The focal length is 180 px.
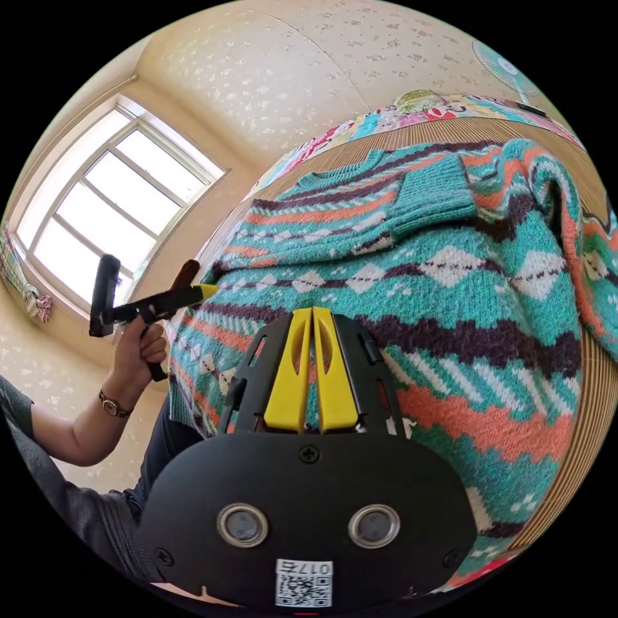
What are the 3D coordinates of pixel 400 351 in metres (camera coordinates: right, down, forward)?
(0.059, 0.024, 0.105)

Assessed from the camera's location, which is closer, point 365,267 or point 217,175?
point 365,267

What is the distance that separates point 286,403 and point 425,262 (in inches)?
5.40

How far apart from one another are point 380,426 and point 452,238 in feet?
0.486

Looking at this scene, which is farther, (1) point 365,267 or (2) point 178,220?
(2) point 178,220

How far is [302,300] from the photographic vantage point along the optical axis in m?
0.190

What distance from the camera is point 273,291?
23.4cm

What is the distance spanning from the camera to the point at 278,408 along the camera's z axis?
0.064 meters

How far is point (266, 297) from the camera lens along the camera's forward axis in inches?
9.27

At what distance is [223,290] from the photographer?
0.347 metres

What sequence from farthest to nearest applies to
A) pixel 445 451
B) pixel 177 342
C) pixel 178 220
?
pixel 178 220
pixel 177 342
pixel 445 451

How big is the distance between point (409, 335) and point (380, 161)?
1.098 ft

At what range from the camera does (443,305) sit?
0.098 m

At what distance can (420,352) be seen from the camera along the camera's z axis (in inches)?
3.81

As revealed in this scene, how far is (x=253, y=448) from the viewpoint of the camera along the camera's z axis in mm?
45

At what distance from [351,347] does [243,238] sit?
410 mm

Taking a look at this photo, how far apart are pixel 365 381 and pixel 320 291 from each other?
124 mm

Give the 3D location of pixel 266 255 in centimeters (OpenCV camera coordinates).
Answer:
(-6.8, -9.4, 27.7)

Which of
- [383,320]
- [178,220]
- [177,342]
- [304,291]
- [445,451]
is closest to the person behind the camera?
[445,451]

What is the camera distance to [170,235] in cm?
121.1

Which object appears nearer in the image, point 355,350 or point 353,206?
point 355,350

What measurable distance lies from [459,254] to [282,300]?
0.184 m

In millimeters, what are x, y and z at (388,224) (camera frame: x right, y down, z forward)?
(77, -86, 150)
